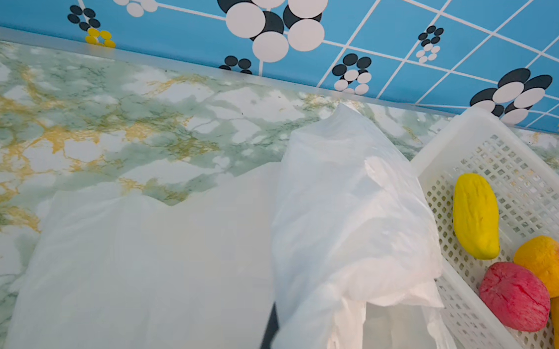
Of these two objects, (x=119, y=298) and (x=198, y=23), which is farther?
(x=198, y=23)

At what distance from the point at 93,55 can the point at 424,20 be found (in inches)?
18.44

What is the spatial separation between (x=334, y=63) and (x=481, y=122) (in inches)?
9.07

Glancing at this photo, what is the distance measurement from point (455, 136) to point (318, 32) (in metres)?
0.233

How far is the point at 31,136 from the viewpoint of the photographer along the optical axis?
1.194 feet

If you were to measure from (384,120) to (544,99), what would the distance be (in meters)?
0.367

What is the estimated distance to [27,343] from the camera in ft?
0.982

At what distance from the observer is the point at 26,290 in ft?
1.024

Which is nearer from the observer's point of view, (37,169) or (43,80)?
(37,169)

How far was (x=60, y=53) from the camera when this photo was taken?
1.366 feet

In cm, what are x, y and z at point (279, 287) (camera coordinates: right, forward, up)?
(0.1, 9.5, -2.8)

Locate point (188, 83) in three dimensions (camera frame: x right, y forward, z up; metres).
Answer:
(-0.126, 0.457, 0.122)

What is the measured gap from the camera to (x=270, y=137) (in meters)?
0.461

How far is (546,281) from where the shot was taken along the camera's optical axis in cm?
44.4

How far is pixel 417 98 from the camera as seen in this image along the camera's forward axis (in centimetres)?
61.2

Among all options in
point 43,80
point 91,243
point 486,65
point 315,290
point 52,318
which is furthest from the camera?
point 486,65

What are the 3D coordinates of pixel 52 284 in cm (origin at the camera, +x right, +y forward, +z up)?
(-20.2, 31.9, -8.8)

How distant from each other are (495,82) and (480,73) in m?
0.047

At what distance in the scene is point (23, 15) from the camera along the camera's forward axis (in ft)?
1.366

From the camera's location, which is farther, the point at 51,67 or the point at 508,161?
the point at 508,161

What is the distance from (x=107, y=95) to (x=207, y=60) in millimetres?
153

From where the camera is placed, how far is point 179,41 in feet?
1.531

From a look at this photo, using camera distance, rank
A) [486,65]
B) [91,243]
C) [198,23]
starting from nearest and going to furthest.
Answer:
[91,243], [198,23], [486,65]
